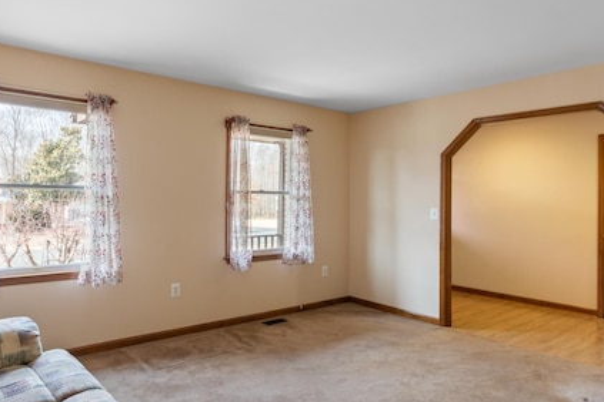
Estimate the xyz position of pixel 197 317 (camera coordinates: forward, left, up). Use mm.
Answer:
(4041, 1042, -1151)

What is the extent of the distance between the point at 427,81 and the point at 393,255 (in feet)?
6.66

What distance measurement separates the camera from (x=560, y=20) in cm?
293

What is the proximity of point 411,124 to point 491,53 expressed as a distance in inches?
61.3

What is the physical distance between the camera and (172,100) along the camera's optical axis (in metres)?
3.84

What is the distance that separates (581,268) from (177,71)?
522cm

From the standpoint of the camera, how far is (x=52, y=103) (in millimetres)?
3108

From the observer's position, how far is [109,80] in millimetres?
3416

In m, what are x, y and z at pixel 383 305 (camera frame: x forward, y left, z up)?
(5.27, -0.95, -1.27)

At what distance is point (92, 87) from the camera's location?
131 inches

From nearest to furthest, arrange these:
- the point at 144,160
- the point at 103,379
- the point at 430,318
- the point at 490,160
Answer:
the point at 103,379 → the point at 144,160 → the point at 430,318 → the point at 490,160

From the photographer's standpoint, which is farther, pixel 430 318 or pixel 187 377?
pixel 430 318

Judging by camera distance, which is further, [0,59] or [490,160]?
[490,160]

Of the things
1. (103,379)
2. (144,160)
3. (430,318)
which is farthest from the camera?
(430,318)

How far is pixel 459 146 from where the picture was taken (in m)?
4.72

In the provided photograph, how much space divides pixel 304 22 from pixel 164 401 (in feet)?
8.59

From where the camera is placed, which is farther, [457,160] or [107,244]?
[457,160]

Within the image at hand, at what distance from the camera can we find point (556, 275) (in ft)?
19.1

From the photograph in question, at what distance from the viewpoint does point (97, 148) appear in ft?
10.6

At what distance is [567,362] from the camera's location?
3.76 meters

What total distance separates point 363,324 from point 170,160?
265cm

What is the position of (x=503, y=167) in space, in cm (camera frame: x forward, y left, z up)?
(626, -271, 46)

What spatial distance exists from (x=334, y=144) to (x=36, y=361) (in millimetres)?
4187
